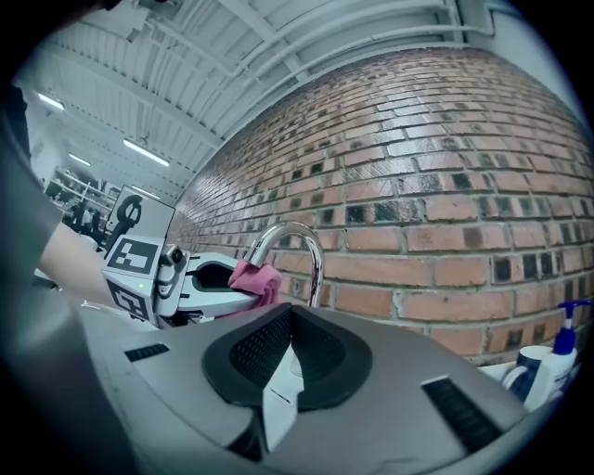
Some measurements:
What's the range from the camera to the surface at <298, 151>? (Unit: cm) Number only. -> 52.0
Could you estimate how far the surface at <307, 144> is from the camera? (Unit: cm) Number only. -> 50.3
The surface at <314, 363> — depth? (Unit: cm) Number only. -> 6.9
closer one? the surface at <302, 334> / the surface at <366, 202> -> surface at <302, 334>
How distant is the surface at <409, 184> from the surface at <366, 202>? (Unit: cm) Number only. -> 11.0
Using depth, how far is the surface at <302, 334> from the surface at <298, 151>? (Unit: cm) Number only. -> 59.8
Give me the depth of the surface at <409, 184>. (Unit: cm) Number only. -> 24.8
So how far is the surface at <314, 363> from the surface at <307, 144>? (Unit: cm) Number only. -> 62.4
